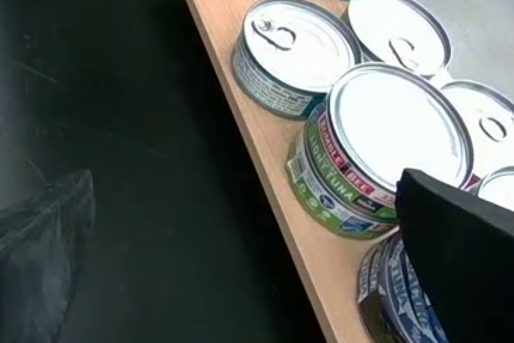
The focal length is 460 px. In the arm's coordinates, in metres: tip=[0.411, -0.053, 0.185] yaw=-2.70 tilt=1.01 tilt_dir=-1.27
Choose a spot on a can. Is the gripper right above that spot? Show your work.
Can: at (295, 51)
Where the gripper would land: (159, 342)
Gap right in the image ≈ 0.070 m
Gap up in the image ≈ 0.165 m
Image right, in the arm's axes = (cos(yaw), sin(yaw)) = (cos(-2.70), sin(-2.70)) = (-0.904, -0.427)
Image up, in the arm's axes = (-sin(yaw), cos(yaw)) = (0.427, -0.904)
Move = gap right × image right + gap up × image up = 0.070 × (-0.904, -0.427) + 0.165 × (0.427, -0.904) = (0.007, -0.179) m
Goal = tip + move = (0.411, -0.053) + (0.007, -0.179) = (0.418, -0.232) m
Length of the move = √(0.007² + (-0.179)²) = 0.179 m
Lined up (within 0.02 m)? 0.179 ≥ 0.02, so no
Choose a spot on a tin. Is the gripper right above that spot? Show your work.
Tin: at (402, 35)
Where the gripper would land: (159, 342)
Gap right in the image ≈ 0.159 m
Gap up in the image ≈ 0.200 m
Image right, in the arm's axes = (cos(yaw), sin(yaw)) = (cos(-2.70), sin(-2.70)) = (-0.904, -0.427)
Image up, in the arm's axes = (-sin(yaw), cos(yaw)) = (0.427, -0.904)
Move = gap right × image right + gap up × image up = 0.159 × (-0.904, -0.427) + 0.200 × (0.427, -0.904) = (-0.058, -0.249) m
Goal = tip + move = (0.411, -0.053) + (-0.058, -0.249) = (0.353, -0.302) m
Length of the move = √((-0.058)² + (-0.249)²) = 0.256 m
Lined up (within 0.02 m)? 0.256 ≥ 0.02, so no
